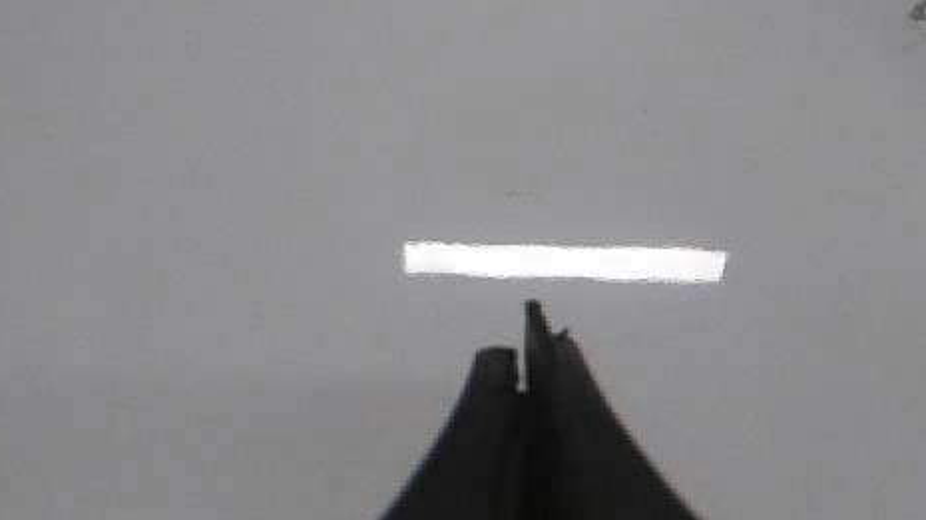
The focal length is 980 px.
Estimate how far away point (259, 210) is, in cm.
34.1
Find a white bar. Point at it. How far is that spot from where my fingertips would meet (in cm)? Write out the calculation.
Where the fingertips would meet: at (538, 419), depth ≈ 11.7 cm
White bar: at (526, 261), depth ≈ 34.0 cm
Ahead = object depth - fingertip depth = 34.0 - 11.7 = 22.3 cm
Right of the fingertips ≈ 0.2 cm
Down from the fingertips ≈ 0.7 cm
Distance = sqrt(ahead^2 + right^2 + down^2) = sqrt(22.3^2 + 0.2^2 + 0.7^2) = 22.3 cm
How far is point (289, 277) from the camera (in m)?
0.338
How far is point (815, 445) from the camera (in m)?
0.330
